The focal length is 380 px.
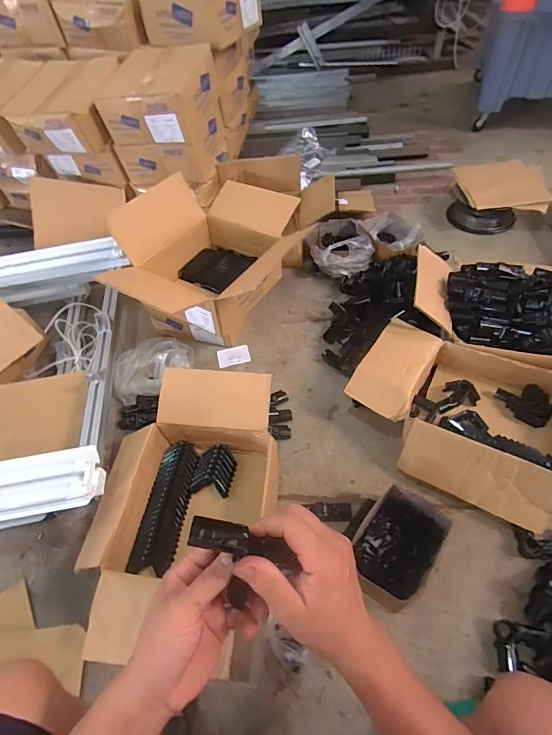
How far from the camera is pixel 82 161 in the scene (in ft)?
4.250

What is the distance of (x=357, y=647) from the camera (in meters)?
0.319

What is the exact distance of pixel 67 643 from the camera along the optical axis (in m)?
0.740

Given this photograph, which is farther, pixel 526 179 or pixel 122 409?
pixel 526 179

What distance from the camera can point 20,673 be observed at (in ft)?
1.260

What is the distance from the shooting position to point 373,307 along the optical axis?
113.4cm

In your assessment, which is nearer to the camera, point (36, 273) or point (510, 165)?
point (36, 273)

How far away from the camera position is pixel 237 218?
1141 mm

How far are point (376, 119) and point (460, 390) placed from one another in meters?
1.984

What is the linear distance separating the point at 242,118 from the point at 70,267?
3.364ft

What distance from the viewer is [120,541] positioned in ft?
2.531

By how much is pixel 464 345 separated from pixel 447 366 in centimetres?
8.5

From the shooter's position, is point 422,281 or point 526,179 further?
point 526,179

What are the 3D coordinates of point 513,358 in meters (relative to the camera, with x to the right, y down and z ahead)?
(0.566, -0.020, 0.906)

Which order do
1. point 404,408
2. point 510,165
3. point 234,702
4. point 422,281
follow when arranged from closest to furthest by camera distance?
point 234,702, point 404,408, point 422,281, point 510,165

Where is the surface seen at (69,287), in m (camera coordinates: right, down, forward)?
(-0.687, -0.265, 1.265)

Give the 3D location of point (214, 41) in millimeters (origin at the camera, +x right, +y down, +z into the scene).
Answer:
(-206, -1090, 1272)

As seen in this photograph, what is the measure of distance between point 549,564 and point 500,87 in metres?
2.134

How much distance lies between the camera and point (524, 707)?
35.3cm

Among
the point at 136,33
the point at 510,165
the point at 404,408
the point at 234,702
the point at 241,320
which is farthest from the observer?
the point at 510,165

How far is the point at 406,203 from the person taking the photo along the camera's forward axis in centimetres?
160.1

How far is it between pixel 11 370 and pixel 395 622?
1158mm

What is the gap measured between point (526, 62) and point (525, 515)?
2.106 metres
